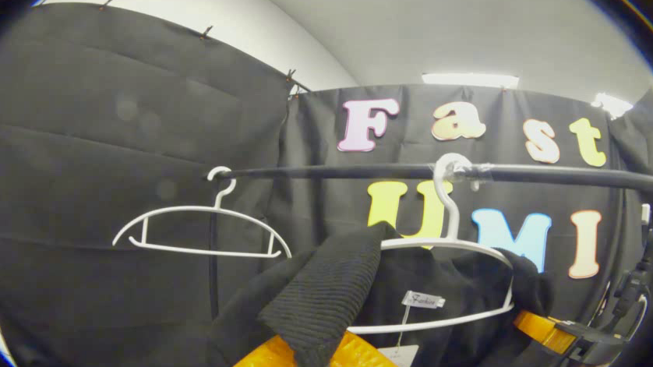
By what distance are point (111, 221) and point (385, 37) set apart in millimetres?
3073

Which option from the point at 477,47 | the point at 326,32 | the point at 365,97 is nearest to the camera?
the point at 365,97

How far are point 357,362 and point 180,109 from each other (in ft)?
3.592

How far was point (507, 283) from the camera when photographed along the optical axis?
214 millimetres

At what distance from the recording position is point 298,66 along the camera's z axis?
2230mm

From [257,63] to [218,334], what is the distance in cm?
149.7

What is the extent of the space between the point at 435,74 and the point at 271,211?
9.341ft

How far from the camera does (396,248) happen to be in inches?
8.33

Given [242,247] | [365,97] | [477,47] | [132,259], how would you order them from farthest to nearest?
1. [477,47]
2. [365,97]
3. [242,247]
4. [132,259]

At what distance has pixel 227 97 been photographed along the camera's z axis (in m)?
1.079

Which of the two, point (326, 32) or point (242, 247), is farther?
point (326, 32)

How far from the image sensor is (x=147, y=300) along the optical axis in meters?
0.634

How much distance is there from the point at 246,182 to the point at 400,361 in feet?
3.367

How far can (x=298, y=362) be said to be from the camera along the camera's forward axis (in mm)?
79

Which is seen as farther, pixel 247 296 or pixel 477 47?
pixel 477 47

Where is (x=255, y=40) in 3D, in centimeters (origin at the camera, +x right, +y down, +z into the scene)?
(-58.2, -143.5, 177.3)

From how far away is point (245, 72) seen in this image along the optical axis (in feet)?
3.895

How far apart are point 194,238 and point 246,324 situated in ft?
2.752

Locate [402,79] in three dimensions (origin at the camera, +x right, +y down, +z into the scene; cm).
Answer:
(105.3, -161.4, 303.1)

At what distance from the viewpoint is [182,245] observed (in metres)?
0.801

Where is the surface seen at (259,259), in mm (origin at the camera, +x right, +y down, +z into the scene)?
(-303, 396, 1060)

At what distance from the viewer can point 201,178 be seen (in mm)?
904

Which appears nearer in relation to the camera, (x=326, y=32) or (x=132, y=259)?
(x=132, y=259)
